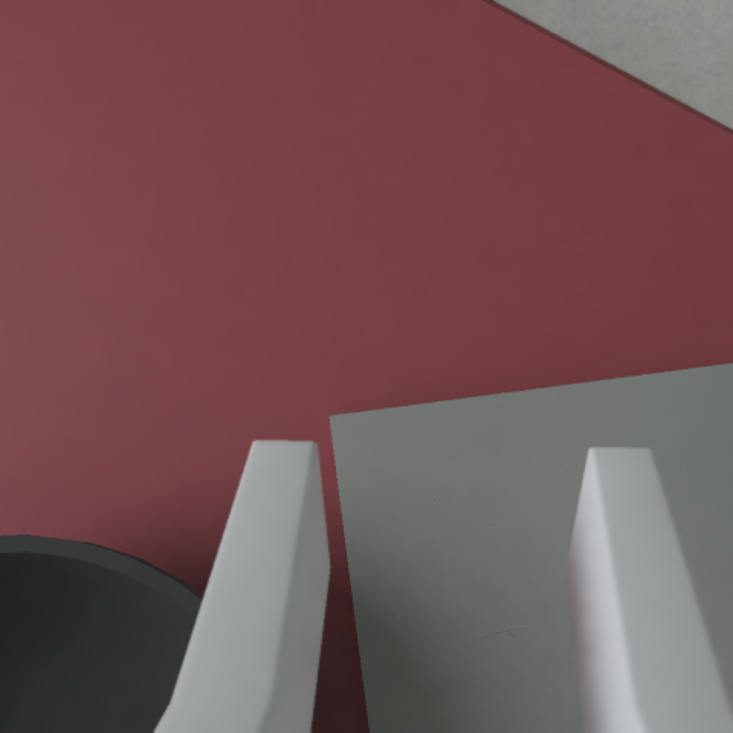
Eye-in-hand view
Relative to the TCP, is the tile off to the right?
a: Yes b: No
a
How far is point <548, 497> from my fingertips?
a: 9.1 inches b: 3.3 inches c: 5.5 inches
b
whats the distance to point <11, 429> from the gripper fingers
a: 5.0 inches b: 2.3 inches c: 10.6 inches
a
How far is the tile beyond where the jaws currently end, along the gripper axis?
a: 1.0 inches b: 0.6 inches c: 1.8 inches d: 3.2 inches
c
